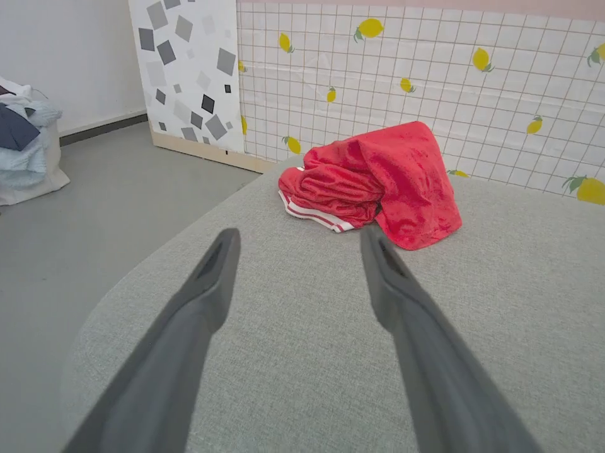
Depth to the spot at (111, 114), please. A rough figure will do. About 162 cm.
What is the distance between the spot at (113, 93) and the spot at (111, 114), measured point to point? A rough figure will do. About 11 cm.
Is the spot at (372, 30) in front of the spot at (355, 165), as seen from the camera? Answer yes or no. No.
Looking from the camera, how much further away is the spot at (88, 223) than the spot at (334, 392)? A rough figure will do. About 75 cm.
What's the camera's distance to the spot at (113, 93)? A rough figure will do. About 158 cm.
